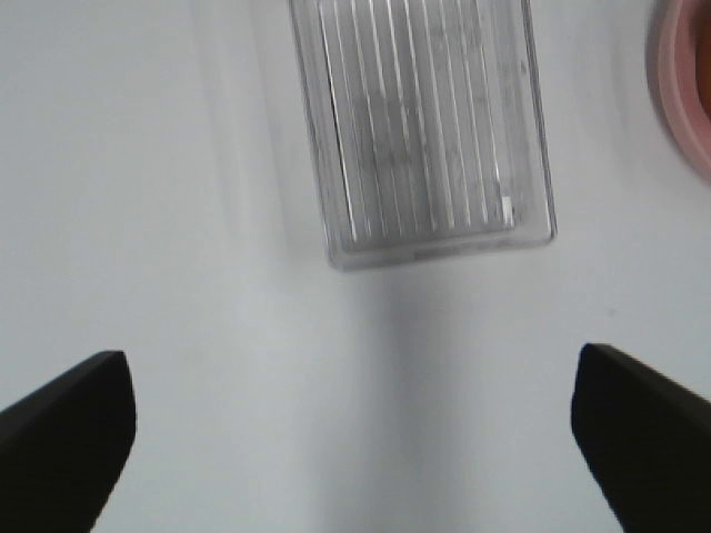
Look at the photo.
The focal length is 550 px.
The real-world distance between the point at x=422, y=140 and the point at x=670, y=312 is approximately 20 cm.
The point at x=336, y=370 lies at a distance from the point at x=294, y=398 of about 3 cm.
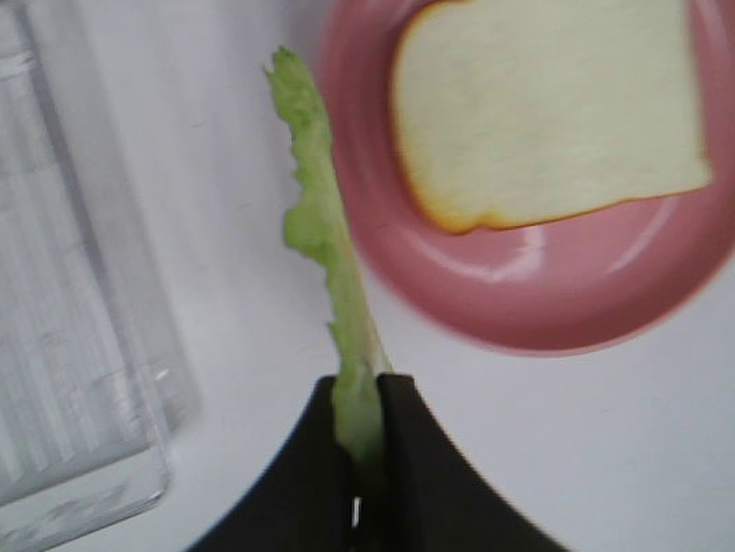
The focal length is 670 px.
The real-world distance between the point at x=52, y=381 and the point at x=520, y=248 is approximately 21 cm.
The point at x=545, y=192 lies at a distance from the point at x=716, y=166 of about 9 cm.
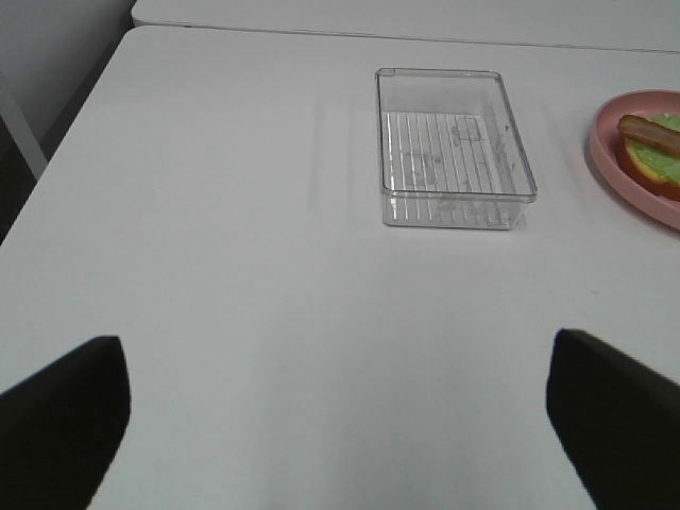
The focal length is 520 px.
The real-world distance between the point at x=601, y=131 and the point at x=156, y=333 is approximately 47 cm.
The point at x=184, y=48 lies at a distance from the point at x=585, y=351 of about 65 cm.
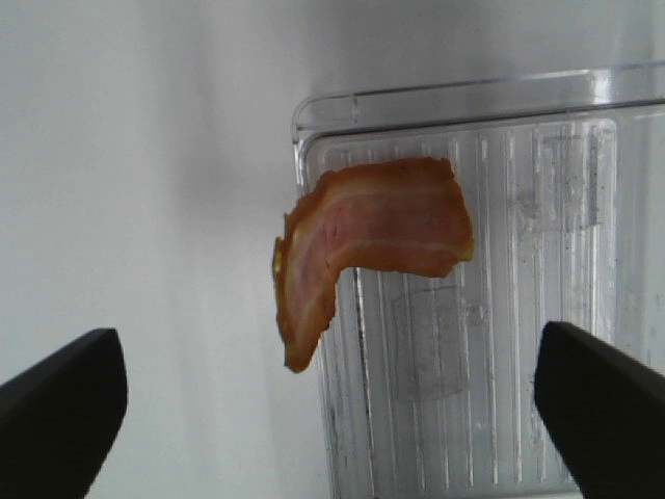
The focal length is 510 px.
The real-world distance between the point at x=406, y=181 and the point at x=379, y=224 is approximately 2 cm.
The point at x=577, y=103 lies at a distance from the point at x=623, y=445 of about 16 cm.
